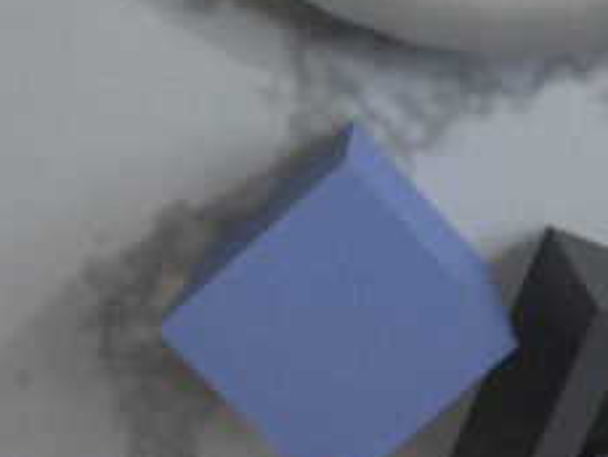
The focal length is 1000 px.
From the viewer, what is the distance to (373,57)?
0.23 metres

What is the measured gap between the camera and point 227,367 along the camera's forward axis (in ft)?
0.64

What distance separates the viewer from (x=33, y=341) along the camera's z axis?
0.25 metres

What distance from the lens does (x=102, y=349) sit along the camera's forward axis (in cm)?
25.0

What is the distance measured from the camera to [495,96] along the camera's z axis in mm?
226

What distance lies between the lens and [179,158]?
0.24 metres

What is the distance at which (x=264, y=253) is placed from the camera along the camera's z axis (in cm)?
18.9

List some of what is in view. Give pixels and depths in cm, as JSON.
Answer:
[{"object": "block", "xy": [341, 314], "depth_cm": 19.1}]

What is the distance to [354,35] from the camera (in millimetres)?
225
